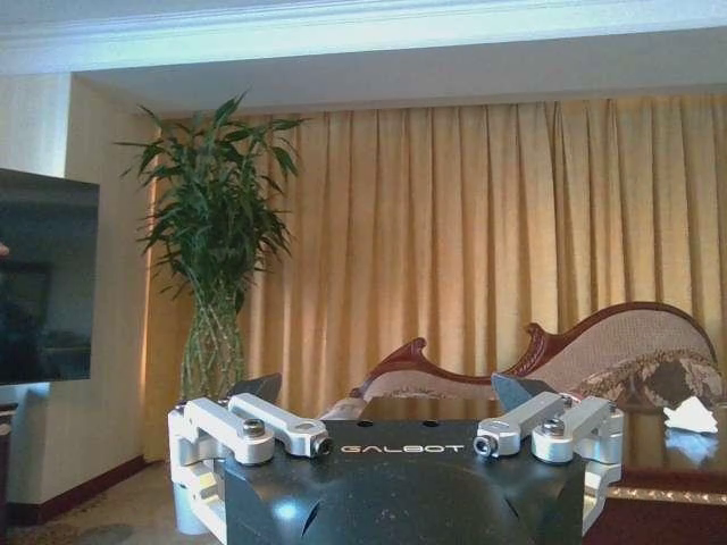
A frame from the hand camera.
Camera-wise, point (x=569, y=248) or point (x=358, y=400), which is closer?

Point (x=358, y=400)

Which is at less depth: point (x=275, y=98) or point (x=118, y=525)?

Point (x=118, y=525)

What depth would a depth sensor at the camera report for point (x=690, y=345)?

About 2.03 m

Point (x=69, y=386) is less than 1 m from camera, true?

Nope

